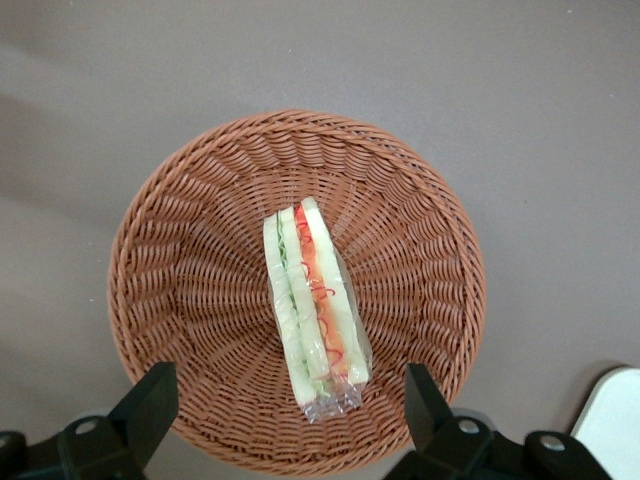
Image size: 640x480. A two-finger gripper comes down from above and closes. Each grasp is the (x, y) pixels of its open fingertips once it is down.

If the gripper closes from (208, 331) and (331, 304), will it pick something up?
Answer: No

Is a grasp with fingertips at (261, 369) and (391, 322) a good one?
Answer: Yes

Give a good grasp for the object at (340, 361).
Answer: [[269, 346], [369, 325]]

